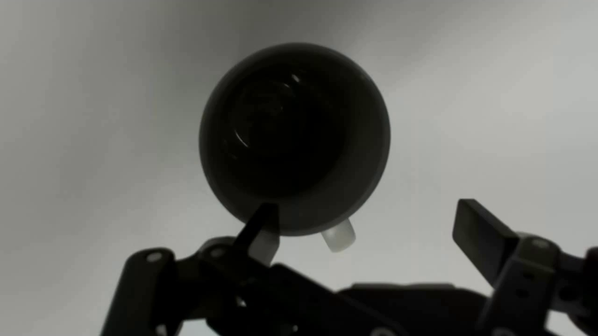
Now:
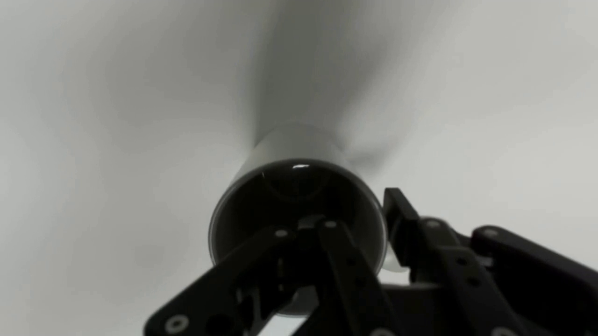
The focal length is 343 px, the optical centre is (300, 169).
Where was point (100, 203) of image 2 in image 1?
[5, 144]
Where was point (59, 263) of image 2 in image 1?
out of view
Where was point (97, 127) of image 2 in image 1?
[22, 49]
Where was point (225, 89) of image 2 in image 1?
[189, 37]
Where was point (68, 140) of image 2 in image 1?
out of view
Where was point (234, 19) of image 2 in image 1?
out of view
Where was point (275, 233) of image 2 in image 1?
on the gripper
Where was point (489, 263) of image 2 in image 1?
on the gripper
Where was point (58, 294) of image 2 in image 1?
out of view
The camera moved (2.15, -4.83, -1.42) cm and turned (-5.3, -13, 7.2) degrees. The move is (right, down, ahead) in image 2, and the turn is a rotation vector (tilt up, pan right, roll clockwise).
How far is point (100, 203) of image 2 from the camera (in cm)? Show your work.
In image 1: (5, 144)
Lens distortion: small
Without the rotation = (5, 144) rotated by (5.3, 13, -7.2) degrees = (116, 145)
Parallax in y = 145 − 203 = -58 px
Pixels from centre = 145 − 169 = -24 px
Depth = (focal length × move down − pixels from centre × move ahead) ÷ parallax = (343 × (-4.83) − (-24) × (-1.42)) ÷ (-58) = (-1656.69 − 34.08) ÷ (-58) = -1690.77 ÷ (-58) = 29.2 cm
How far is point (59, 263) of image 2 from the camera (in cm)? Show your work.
In image 1: out of view, so can't triangulate
Depth by eye ≈ 31.3 cm
